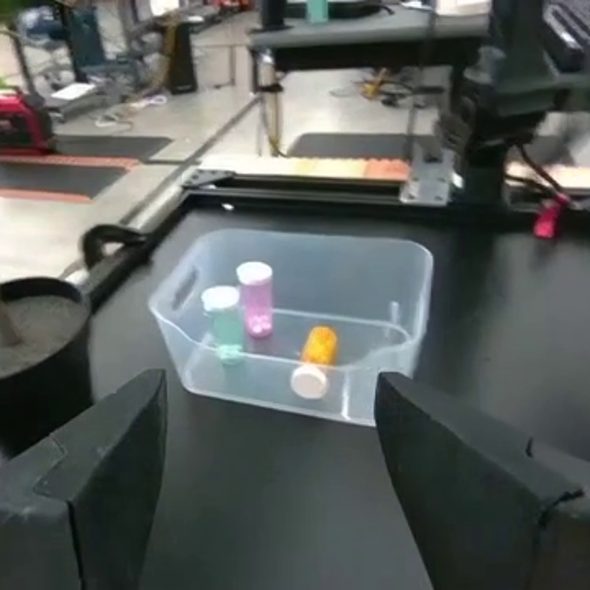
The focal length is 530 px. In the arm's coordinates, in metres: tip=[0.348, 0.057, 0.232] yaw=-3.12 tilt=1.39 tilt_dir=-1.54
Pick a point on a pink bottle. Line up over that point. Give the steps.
Pink bottle: at (256, 302)
Going straight down, the gripper lands: below the picture
Gap right in the picture ≈ 0.003 m
Gap up in the picture ≈ 0.306 m
Picture right, in the arm's axes = (cos(yaw), sin(yaw)) = (cos(-3.12), sin(-3.12)) = (-1.000, -0.022)
Picture up, in the arm's axes = (-sin(yaw), cos(yaw)) = (0.022, -1.000)
Move = gap right × picture right + gap up × picture up = 0.003 × (-1.000, -0.022) + 0.306 × (0.022, -1.000) = (0.004, -0.306) m
Target = tip + move = (0.348, 0.057) + (0.004, -0.306) = (0.352, -0.249) m
Distance to move = √(0.004² + (-0.306)²) = 0.306 m
Lined up before the move (within 0.02 m)? 0.306 ≥ 0.02, so no
